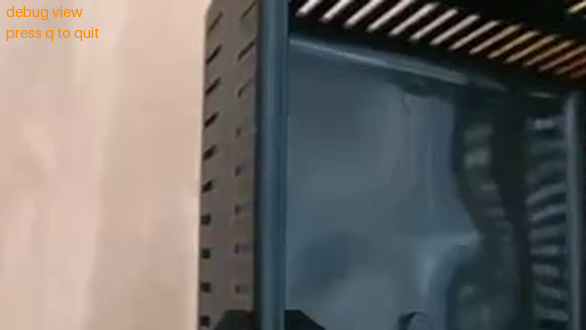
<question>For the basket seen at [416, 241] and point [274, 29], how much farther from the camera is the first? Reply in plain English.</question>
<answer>3.4 inches.</answer>
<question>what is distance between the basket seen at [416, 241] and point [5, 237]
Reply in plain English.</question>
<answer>About 7.9 inches.</answer>
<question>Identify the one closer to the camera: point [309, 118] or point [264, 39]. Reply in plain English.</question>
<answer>It looks like point [264, 39] is nearer.</answer>
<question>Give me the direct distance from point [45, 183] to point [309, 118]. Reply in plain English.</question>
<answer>They're about 7.0 inches apart.</answer>
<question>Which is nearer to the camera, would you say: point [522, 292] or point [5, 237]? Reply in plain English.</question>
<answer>It looks like point [522, 292] is nearer.</answer>
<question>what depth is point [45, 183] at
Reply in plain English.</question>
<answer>Maybe 12.3 inches.</answer>
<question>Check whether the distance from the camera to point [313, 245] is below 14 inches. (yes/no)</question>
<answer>yes</answer>
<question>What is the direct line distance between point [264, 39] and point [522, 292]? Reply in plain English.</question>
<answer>5.6 inches</answer>
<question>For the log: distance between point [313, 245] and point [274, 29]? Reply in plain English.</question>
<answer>Estimated: 3.2 inches.</answer>
